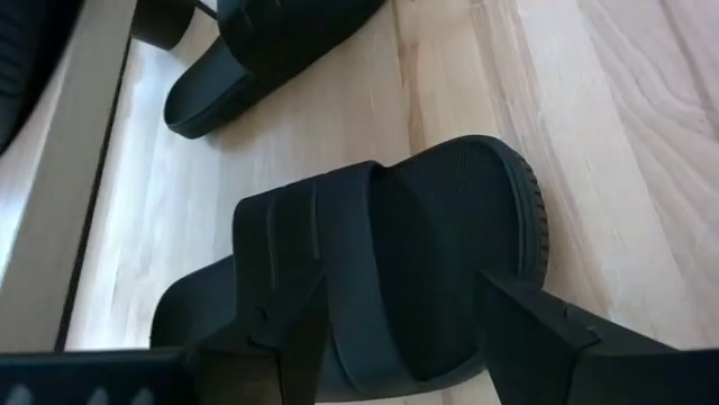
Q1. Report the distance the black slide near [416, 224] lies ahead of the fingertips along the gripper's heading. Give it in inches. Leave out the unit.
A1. 1.7

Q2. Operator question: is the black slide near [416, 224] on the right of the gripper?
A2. yep

